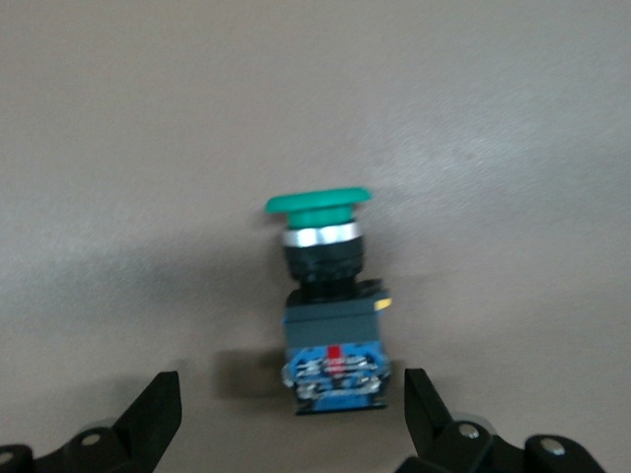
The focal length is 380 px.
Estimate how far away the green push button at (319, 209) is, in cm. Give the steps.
Real size: about 1.2 cm
Endpoints: (317, 192), (321, 226)
Size in pixels = sqrt((321 - 317)^2 + (226 - 192)^2) = 34 px
Depth = focal length * real size / size in pixels = 380 * 1.2 / 34 = 13.4 cm
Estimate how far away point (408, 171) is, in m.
0.155
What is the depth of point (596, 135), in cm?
15.0
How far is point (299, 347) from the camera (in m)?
0.131
